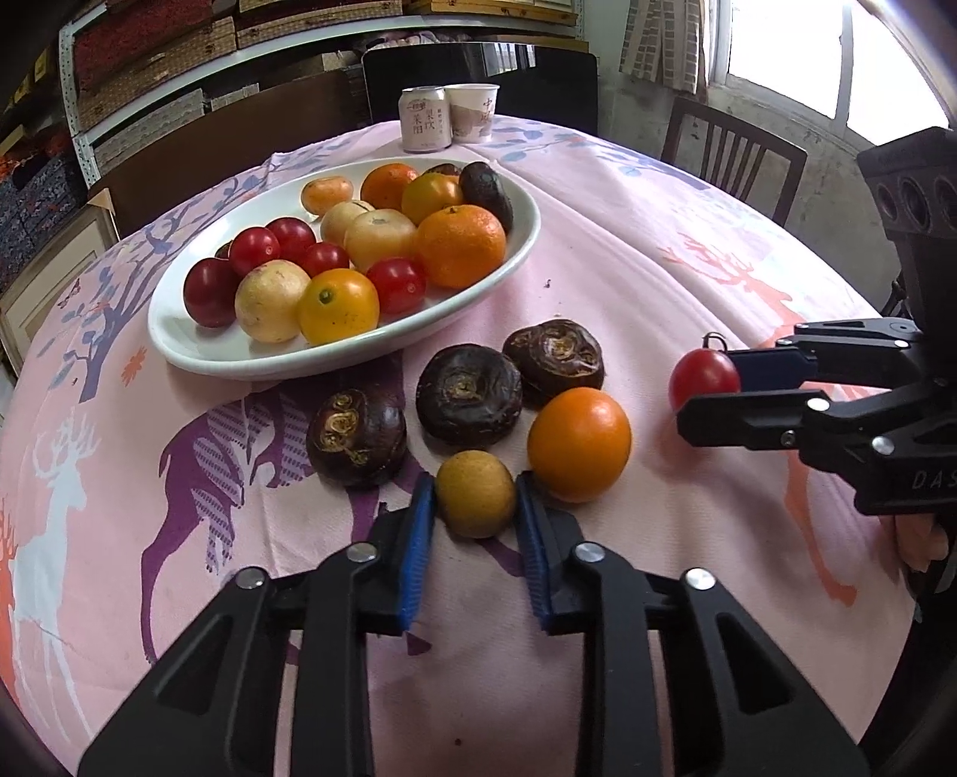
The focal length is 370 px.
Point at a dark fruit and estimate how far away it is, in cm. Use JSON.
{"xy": [470, 387], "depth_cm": 13.0}
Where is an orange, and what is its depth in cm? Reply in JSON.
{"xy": [579, 438], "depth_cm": 10.7}
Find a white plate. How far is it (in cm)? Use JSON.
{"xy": [307, 360], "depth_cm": 12.2}
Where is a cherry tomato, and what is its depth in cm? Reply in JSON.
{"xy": [254, 247], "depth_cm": 15.2}
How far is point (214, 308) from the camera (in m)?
0.157
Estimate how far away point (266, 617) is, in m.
0.056
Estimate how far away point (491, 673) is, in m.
0.088
